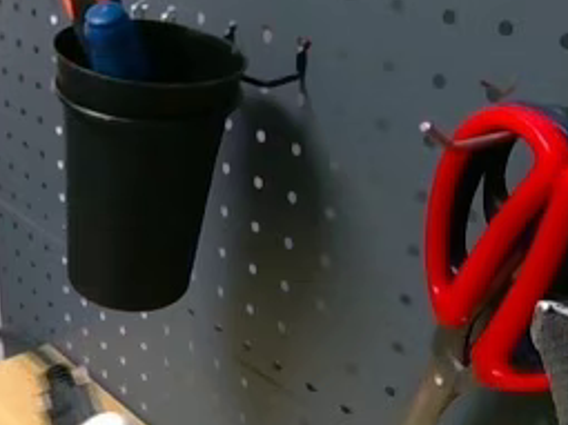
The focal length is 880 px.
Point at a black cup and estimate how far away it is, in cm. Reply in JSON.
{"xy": [141, 139], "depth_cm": 36.0}
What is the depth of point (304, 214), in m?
0.426
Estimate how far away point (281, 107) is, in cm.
41.4
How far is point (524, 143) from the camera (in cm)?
30.6
